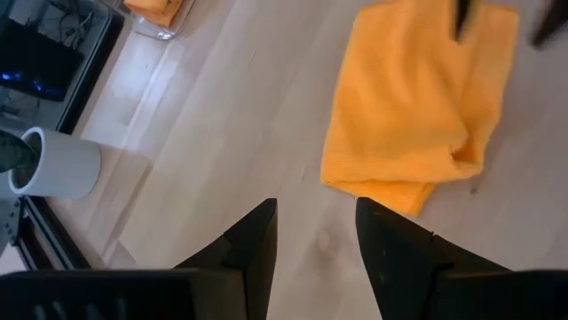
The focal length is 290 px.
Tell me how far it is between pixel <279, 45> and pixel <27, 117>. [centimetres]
341.1 centimetres
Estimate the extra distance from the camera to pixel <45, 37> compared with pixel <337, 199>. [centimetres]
222.8 centimetres
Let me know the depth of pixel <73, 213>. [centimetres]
44.9 centimetres
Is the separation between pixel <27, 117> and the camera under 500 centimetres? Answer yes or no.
Yes
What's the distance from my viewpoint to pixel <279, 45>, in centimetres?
31.7 centimetres
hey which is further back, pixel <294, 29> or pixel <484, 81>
Pixel <294, 29>
